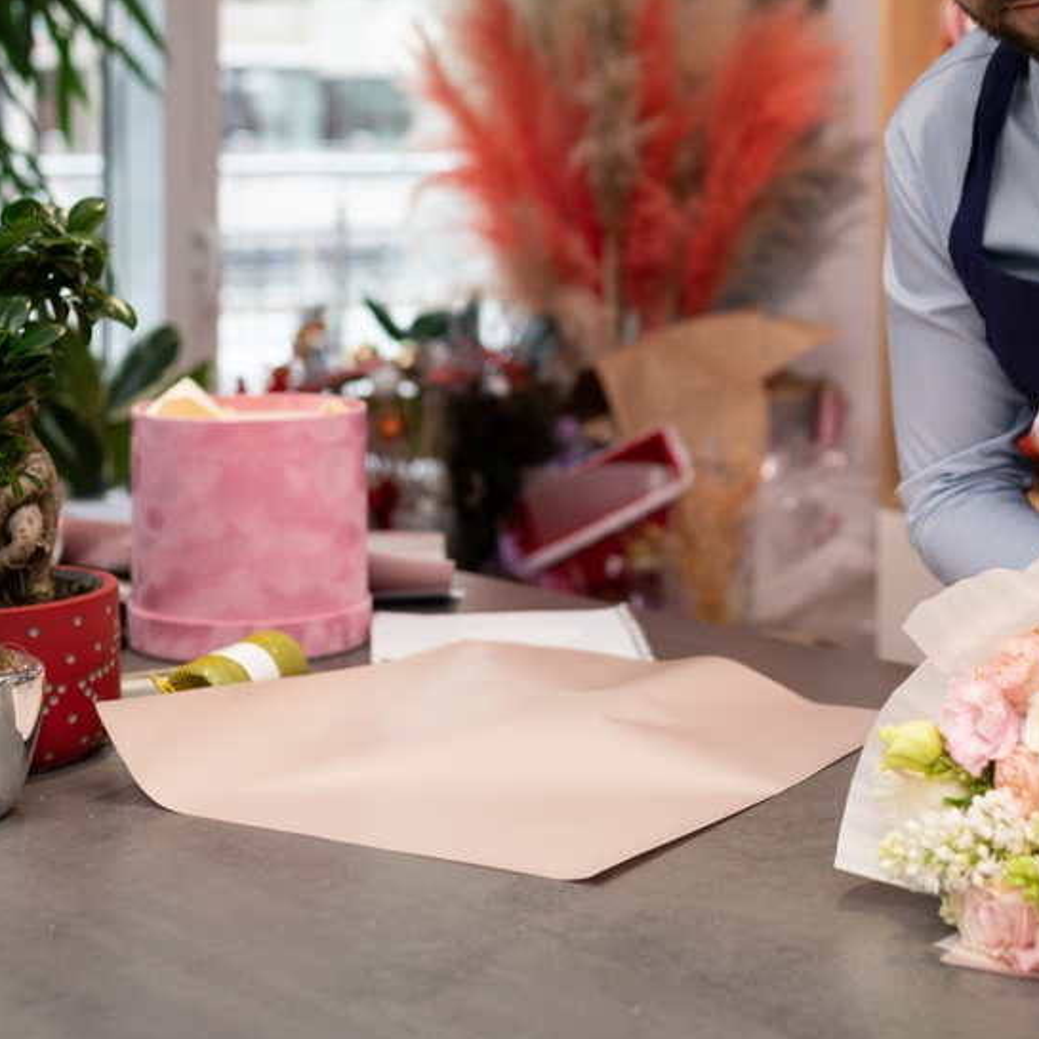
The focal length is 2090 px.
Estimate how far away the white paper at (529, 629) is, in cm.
179.7
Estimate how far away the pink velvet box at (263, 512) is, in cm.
169.8
